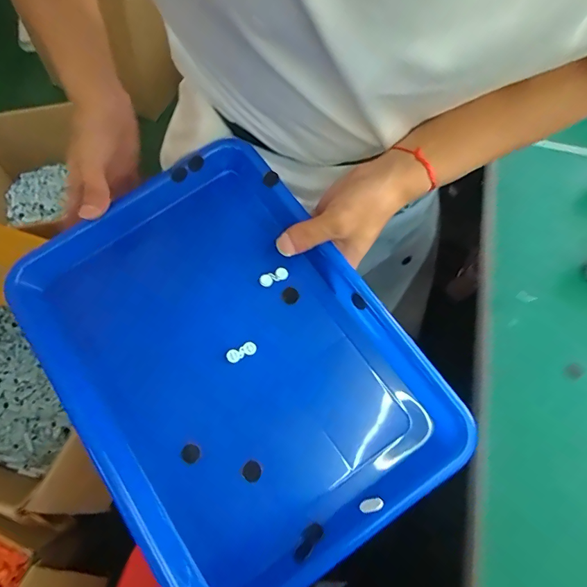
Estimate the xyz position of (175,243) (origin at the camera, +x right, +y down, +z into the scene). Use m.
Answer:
(-0.111, -0.046, 0.355)

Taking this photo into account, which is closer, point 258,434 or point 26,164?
point 258,434

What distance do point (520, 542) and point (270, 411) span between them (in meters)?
0.347

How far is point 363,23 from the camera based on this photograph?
0.189 metres

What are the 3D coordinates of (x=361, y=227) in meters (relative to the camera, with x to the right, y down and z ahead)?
(0.053, -0.052, 0.319)

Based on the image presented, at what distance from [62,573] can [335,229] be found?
2.523 feet

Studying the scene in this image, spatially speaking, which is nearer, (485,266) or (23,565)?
(485,266)

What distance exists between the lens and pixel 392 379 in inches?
12.79

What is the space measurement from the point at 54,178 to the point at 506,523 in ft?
4.609

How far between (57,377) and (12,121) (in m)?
1.154

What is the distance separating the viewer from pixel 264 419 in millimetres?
323

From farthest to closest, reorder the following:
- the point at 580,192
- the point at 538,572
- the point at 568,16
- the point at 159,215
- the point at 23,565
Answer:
the point at 23,565
the point at 580,192
the point at 538,572
the point at 159,215
the point at 568,16

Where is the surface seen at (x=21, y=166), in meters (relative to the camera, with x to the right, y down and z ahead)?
(-0.854, -0.399, 1.155)

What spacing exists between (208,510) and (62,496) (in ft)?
1.385

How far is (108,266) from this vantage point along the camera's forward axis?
1.123 feet

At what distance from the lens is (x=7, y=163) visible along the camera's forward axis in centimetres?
110.7

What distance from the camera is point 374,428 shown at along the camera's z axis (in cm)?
31.6

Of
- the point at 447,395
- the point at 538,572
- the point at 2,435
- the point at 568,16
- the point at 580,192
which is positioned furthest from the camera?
the point at 2,435

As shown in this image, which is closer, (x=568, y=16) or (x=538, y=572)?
(x=568, y=16)

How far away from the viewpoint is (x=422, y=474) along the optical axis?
29.0 cm

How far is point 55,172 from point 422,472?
4.469 feet

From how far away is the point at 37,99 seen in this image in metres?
1.850

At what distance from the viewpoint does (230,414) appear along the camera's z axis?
321 mm
